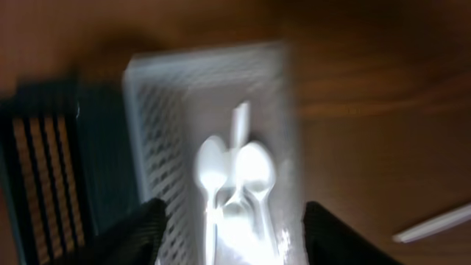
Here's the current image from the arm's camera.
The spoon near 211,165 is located 18 centimeters from the end effector's fingertips.
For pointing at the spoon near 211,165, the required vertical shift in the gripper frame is down.
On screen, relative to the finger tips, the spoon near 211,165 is higher.
